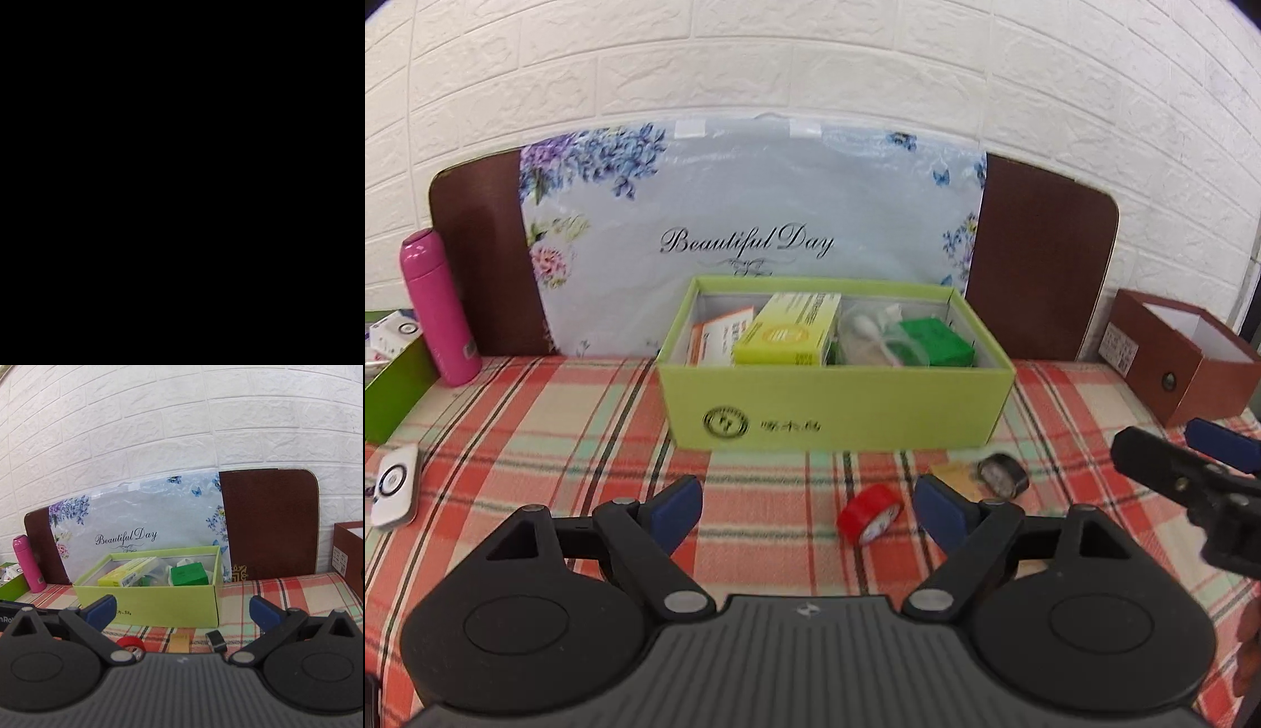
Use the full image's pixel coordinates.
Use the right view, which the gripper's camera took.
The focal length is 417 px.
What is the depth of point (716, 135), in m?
0.332
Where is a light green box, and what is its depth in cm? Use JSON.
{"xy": [836, 412], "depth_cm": 31.8}
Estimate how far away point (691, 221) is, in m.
0.377
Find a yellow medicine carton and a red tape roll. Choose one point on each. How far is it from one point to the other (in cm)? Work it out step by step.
Yellow medicine carton: pixel (788, 339), depth ≈ 31.2 cm
Red tape roll: pixel (869, 516), depth ≈ 25.3 cm
Gap across the image ≈ 12.8 cm
Depth gap = 31.2 − 25.3 = 5.9 cm
Total distance = √(gap across the image² + depth gap²) = √(12.8² + 5.9²) = 14.1 cm
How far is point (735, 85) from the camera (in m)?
0.322
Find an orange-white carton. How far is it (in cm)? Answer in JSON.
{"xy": [718, 342], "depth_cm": 36.6}
